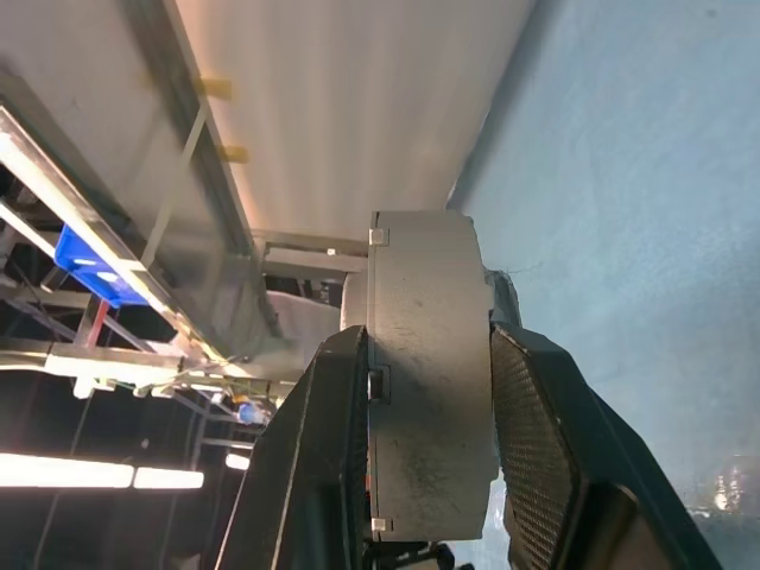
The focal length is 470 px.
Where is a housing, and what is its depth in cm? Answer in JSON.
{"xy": [428, 391], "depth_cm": 9.2}
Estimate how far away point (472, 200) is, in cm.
66.0
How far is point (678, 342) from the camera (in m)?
0.206
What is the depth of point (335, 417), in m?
0.068
